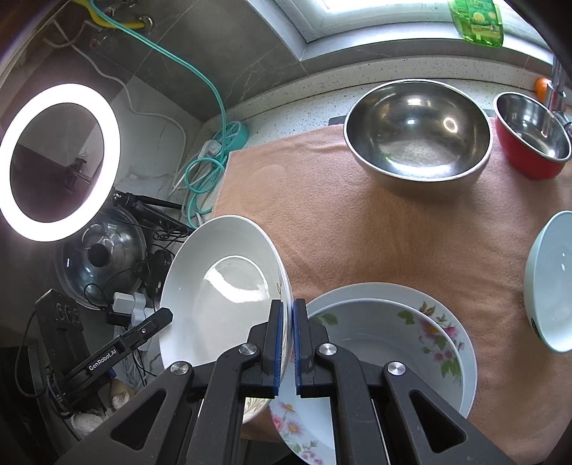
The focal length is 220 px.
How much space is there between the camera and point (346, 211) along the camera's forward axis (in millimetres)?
238

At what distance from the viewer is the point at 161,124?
0.437 metres

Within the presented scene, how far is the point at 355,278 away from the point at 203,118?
0.590 meters

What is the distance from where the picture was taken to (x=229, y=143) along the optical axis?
43.6 cm

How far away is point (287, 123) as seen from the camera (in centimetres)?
39.7

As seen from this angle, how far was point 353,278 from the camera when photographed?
0.215m

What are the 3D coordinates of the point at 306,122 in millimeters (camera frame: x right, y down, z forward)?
(39, -238, 369)

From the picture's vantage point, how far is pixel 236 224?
17.3cm

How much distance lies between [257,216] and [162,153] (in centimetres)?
36.8

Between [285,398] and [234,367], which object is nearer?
[234,367]

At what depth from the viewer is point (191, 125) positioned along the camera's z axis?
0.512 m

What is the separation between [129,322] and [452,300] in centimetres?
61.1

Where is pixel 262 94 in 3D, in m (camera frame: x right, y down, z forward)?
(-0.053, -0.341, 0.406)

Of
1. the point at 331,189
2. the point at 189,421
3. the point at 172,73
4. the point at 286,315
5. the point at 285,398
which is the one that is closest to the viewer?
the point at 189,421

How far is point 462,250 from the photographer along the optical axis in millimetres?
158

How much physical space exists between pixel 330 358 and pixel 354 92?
1.431 ft

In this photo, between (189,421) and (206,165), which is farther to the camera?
(206,165)
